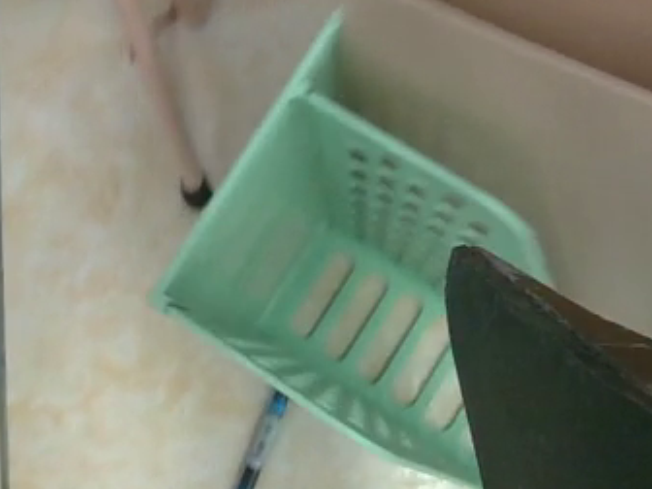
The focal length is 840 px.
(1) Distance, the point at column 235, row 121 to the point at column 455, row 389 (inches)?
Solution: roughly 8.4 in
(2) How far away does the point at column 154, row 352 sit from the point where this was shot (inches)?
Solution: roughly 20.8 in
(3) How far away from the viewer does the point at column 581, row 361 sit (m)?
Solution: roughly 0.099 m
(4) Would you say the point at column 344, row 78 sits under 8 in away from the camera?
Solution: no
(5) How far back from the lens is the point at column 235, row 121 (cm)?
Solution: roughly 54.6 cm
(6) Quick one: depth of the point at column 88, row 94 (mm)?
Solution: roughly 553 mm
